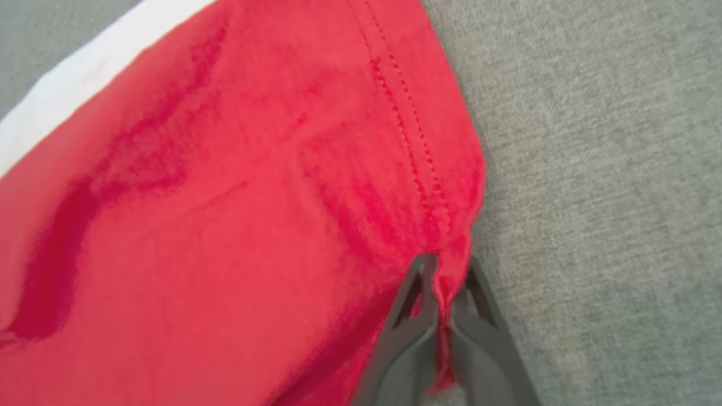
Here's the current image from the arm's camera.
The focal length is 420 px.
<question>Am I right that the point at (x=555, y=263) is closer to the camera than the point at (x=170, y=381), or not?</question>
<answer>Yes.</answer>
<question>How much depth separates the point at (x=198, y=379) from the point at (x=97, y=106) (cm)? Round it. Digits only.</question>
<answer>3</answer>
<question>Report the depth value at the point at (x=426, y=143). Report lengths in cm. Round it. Digits only.</question>
<answer>11</answer>
